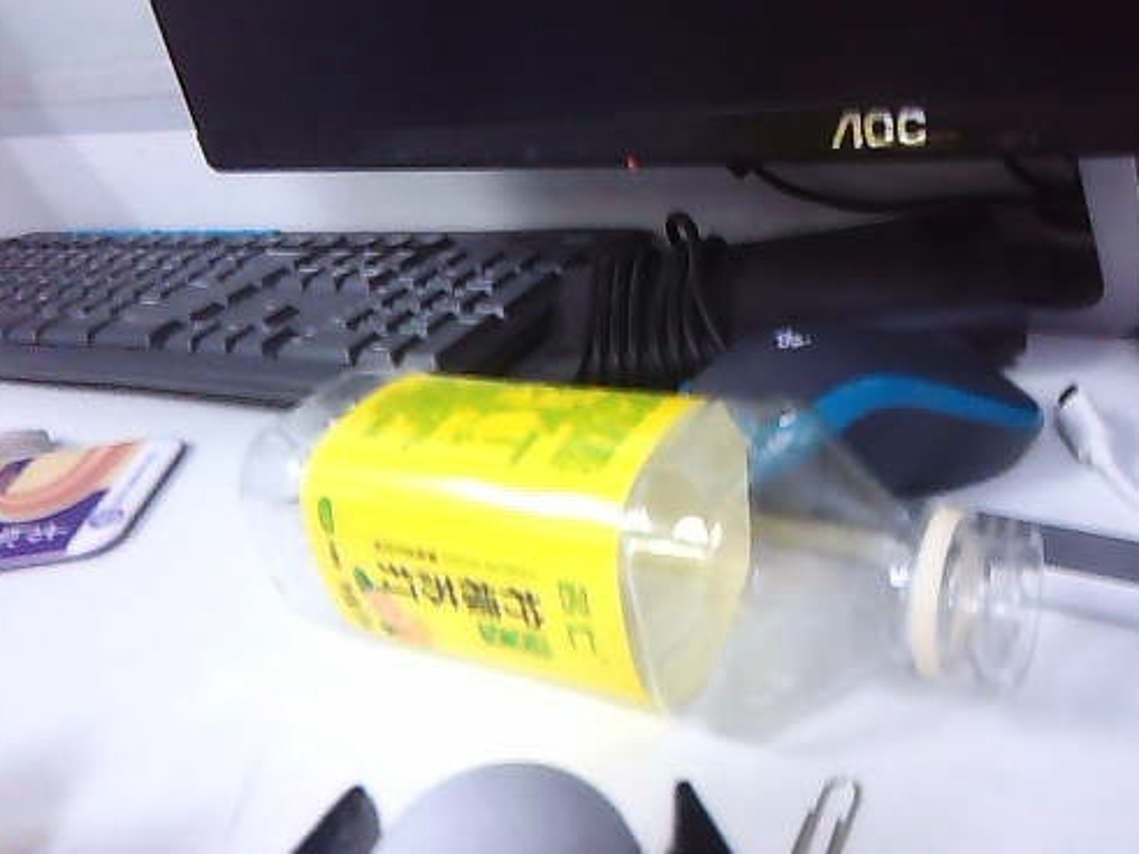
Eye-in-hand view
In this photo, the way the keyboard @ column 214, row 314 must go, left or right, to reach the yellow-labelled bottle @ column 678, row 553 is right.
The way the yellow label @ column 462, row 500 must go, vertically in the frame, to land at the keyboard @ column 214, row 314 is up.
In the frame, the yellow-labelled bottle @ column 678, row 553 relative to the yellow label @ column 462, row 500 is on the right.
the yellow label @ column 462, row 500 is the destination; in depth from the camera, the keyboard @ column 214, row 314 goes closer
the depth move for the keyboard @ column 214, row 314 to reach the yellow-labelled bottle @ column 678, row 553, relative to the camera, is closer
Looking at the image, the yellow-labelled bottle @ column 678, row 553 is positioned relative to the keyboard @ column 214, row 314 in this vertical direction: down.
